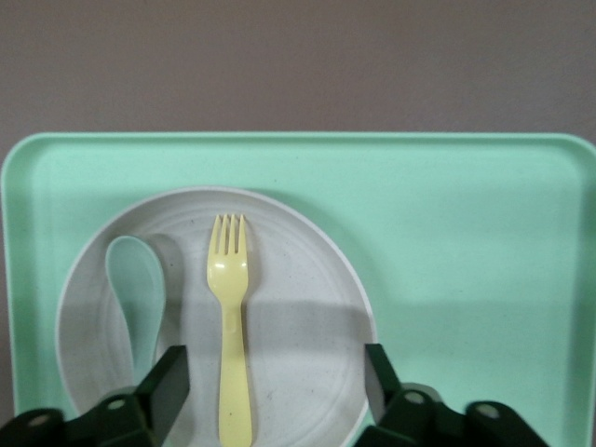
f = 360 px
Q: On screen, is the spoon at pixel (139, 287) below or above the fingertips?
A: above
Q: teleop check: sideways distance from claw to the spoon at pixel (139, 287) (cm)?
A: left by 10 cm
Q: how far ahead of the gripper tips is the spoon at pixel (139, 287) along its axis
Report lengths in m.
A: 0.08 m
